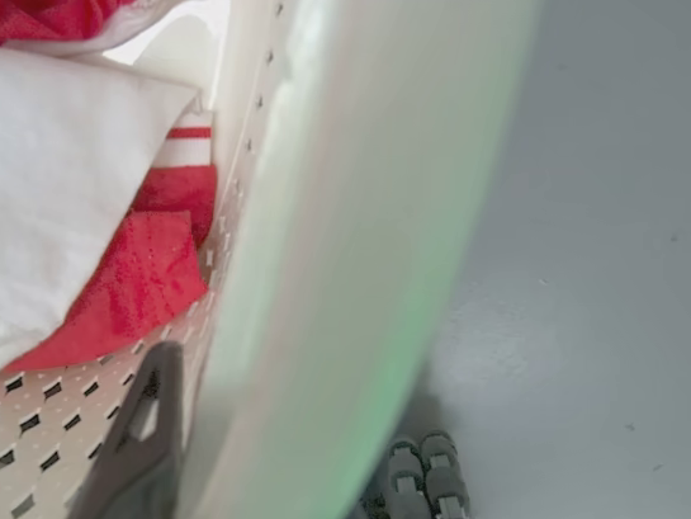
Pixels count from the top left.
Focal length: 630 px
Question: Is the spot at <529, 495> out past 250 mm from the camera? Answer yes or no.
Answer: Yes.

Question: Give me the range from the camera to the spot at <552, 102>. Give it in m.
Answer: The camera is 0.400 m from the spot at <552, 102>.

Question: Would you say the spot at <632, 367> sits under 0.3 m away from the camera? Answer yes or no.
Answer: No.

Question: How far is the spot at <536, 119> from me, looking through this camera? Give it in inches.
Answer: That's 15.8 in.

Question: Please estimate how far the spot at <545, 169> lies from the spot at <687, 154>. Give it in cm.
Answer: Close to 7.7 cm.

